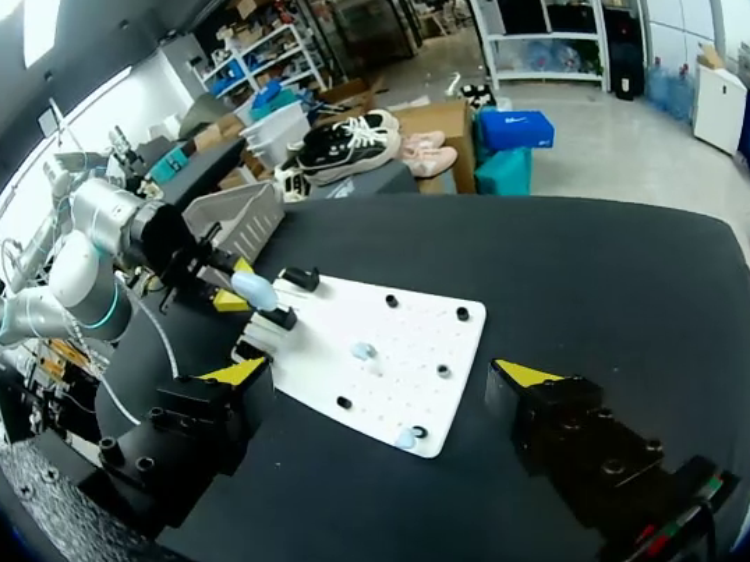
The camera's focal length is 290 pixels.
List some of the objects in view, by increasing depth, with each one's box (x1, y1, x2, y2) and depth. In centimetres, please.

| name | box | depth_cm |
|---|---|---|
| light blue plastic part | [395, 428, 417, 450] | 19.9 |
| white pegboard | [243, 276, 487, 457] | 27.3 |
| light blue plastic part | [230, 272, 277, 311] | 27.6 |
| grey plastic basket | [183, 183, 284, 286] | 47.5 |
| black and white sneaker | [297, 113, 401, 185] | 76.6 |
| pink shoe | [403, 148, 457, 179] | 87.1 |
| pink shoe | [403, 131, 446, 149] | 96.2 |
| cardboard box | [395, 100, 477, 194] | 110.5 |
| blue box | [480, 110, 555, 151] | 110.5 |
| teal box | [475, 148, 533, 195] | 111.0 |

